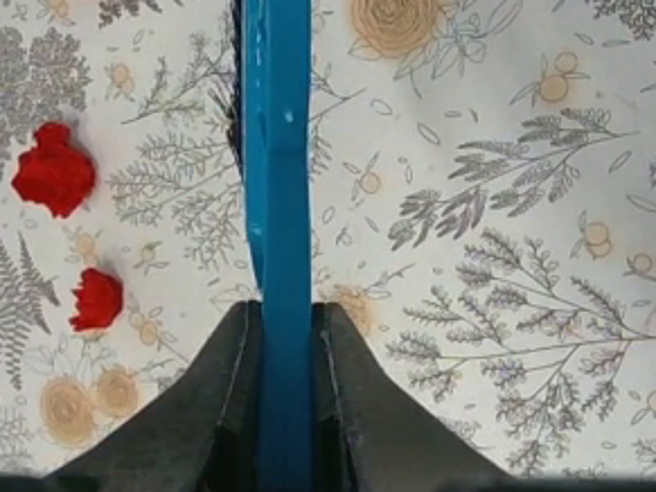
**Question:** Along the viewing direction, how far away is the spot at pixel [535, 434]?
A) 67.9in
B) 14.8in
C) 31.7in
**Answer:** B

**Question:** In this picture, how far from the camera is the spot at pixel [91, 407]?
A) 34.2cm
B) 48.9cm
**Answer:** B

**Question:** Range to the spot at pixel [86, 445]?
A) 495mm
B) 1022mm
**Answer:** A

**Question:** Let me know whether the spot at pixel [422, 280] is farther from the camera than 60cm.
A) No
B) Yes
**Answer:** A

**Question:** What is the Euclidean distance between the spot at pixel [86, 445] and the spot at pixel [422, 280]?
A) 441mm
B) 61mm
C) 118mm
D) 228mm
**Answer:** D

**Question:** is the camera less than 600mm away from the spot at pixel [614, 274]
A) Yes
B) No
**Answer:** A

